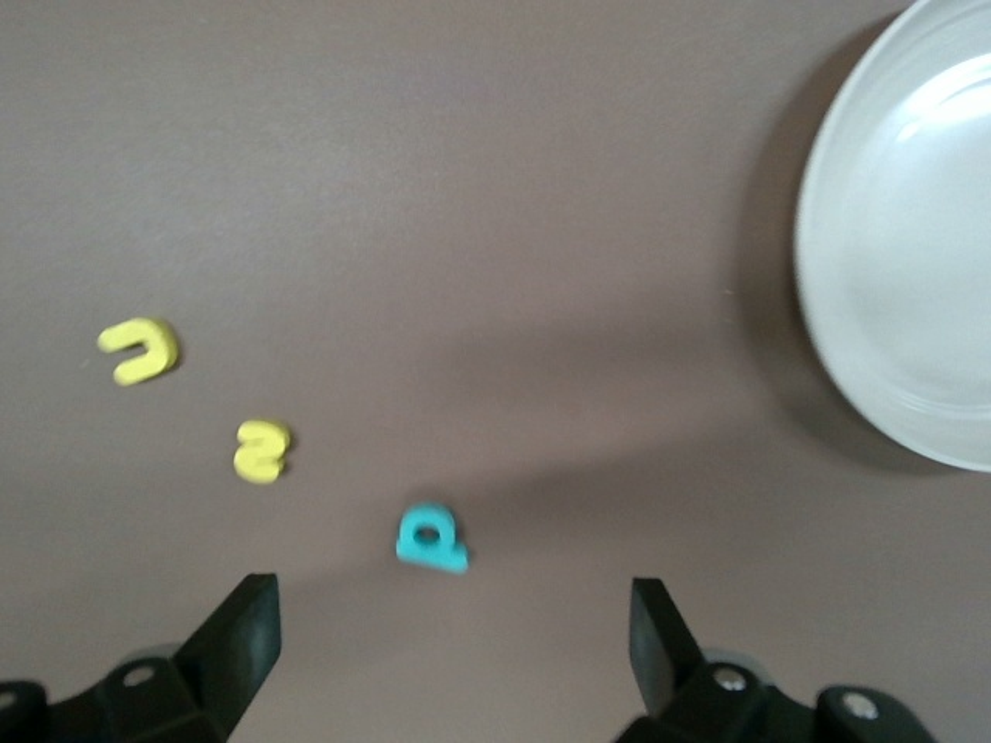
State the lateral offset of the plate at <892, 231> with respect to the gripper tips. The lateral move that lines the hand up with the plate at <892, 231> is 17.2 cm to the right.
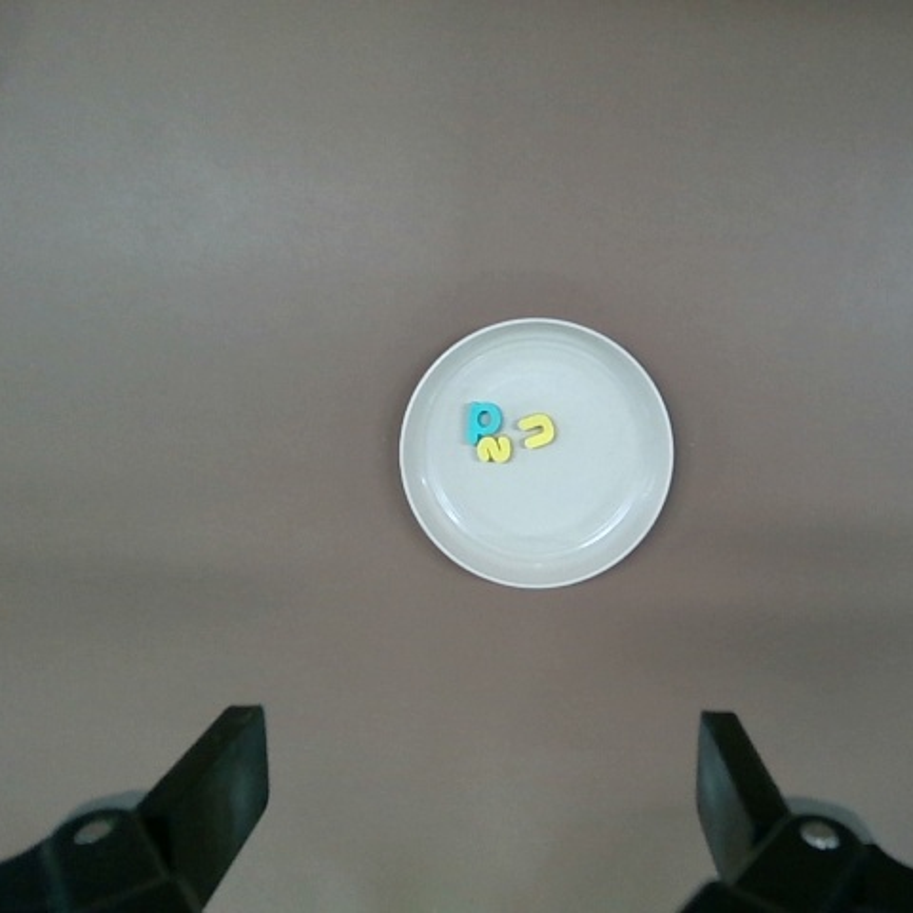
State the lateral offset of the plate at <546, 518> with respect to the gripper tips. The lateral move that lines the hand up with the plate at <546, 518> is 2.2 cm to the right.
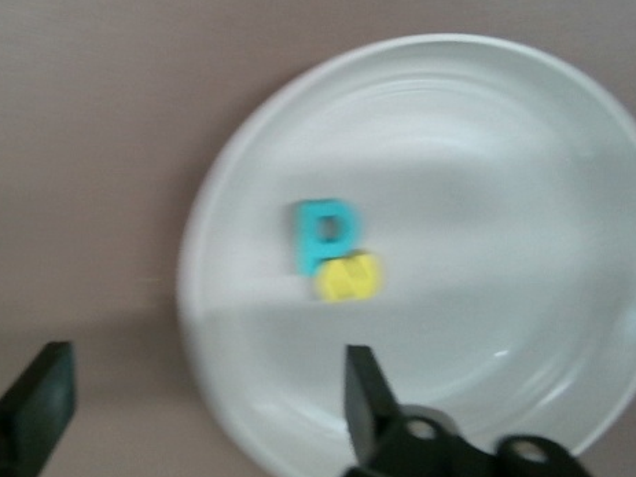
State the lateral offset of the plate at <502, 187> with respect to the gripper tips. The lateral move that lines the hand up with the plate at <502, 187> is 11.9 cm to the right.
